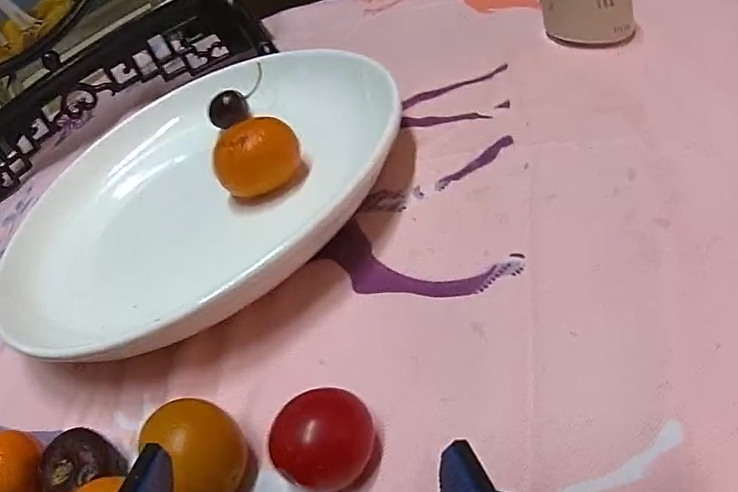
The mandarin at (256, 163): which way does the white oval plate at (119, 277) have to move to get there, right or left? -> right
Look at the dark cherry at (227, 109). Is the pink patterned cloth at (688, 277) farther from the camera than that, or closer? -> closer
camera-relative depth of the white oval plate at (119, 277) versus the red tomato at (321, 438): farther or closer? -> farther
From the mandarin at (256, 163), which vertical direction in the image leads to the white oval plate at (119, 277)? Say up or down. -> down
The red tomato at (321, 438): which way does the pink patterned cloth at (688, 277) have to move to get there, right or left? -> left
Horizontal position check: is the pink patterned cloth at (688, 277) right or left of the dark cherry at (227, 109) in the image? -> right
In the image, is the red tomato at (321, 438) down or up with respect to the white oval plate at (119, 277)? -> down
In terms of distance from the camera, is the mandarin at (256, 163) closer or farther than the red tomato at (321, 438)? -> farther
